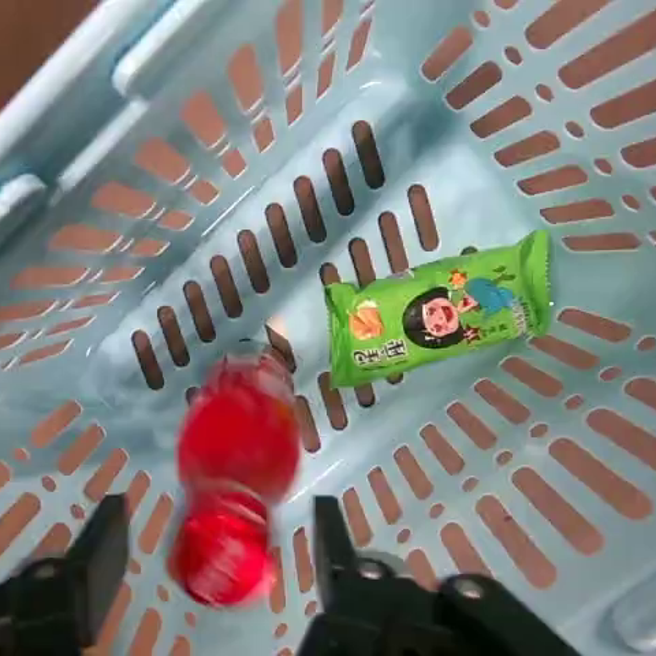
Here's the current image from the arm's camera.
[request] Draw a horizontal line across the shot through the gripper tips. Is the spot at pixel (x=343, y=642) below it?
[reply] yep
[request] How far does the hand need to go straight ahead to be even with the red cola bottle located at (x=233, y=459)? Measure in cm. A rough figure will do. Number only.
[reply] 4
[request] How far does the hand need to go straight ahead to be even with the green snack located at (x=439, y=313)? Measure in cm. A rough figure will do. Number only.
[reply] 13
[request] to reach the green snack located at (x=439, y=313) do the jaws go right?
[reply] yep
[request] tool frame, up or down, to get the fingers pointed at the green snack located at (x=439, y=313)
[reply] up
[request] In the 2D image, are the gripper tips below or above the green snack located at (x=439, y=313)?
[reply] below
